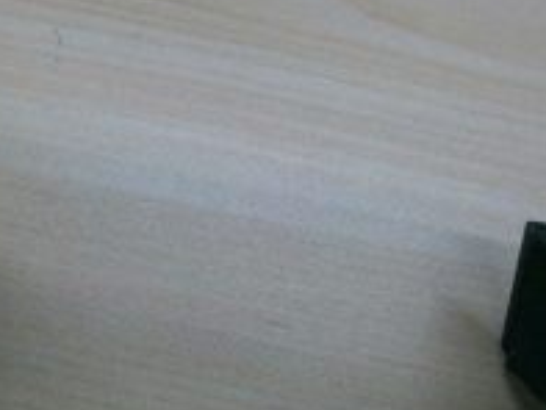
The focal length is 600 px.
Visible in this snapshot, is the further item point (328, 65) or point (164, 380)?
point (328, 65)

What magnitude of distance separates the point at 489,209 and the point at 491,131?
17mm

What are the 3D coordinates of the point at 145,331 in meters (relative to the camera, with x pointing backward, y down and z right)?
(-0.097, 0.021, -0.021)

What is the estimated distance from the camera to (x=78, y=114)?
0.368ft

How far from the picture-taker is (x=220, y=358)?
0.097 metres

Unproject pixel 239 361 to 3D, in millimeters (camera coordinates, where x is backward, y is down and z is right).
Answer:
(-97, 25, -6)

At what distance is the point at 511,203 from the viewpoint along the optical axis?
120 mm

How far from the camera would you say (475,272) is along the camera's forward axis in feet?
0.368

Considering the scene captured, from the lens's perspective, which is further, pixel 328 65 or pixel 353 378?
pixel 328 65

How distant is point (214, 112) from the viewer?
0.387 feet

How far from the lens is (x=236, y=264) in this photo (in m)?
0.105

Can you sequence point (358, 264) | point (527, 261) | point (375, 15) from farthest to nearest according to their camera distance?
1. point (375, 15)
2. point (358, 264)
3. point (527, 261)

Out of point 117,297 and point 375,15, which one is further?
point 375,15

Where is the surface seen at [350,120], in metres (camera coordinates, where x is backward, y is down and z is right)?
(-0.122, -0.017, 0.014)

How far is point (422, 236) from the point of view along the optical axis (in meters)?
0.113

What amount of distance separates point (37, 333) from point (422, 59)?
0.094 m

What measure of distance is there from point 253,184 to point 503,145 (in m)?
0.049

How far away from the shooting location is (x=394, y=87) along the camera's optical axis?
128 millimetres

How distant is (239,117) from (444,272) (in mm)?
46

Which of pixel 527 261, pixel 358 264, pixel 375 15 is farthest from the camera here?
pixel 375 15

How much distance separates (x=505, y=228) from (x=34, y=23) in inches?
3.94

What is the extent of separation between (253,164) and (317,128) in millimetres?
15

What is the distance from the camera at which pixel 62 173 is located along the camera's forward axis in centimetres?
10.6
